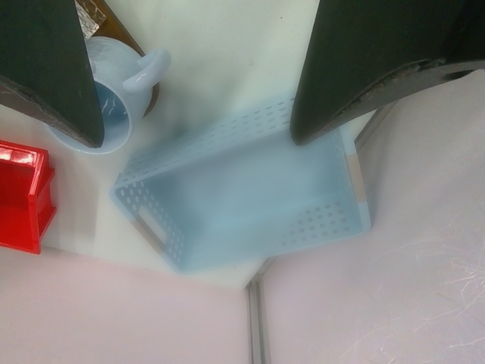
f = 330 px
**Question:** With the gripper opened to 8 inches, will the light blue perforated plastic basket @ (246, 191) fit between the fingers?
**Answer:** no

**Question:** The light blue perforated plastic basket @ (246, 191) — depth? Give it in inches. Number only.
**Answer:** 20.4

